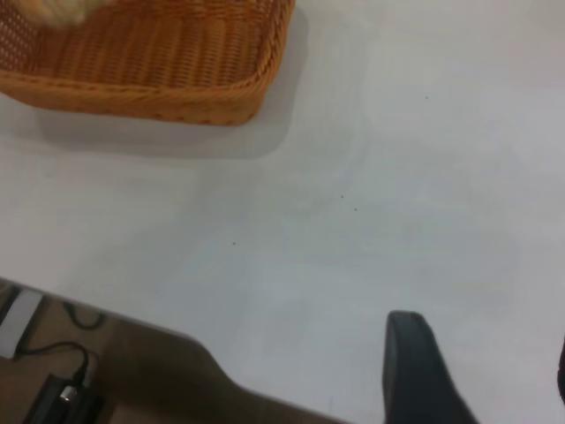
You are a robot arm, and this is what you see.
- Could you estimate how much farther point (456,88) is from the camera than point (278,394)? Reply in plain English.
- It's 113 millimeters deeper.
- Tell me the distance between the camera and point (516,213). Reply in plain English.
- Close to 461 millimeters.
- Does this frame include the basket?
- yes
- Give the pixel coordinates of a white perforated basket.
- I don't see any white perforated basket in this image.
